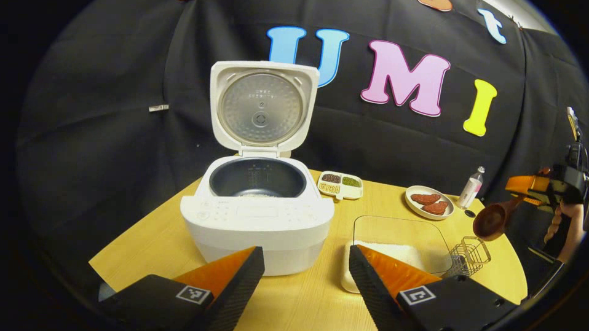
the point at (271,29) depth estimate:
23.7 inches
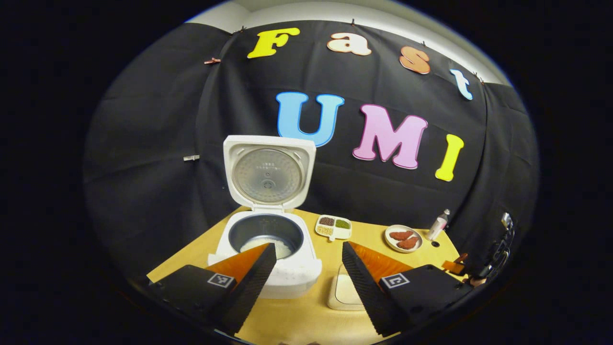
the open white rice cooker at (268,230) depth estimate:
18.0 inches
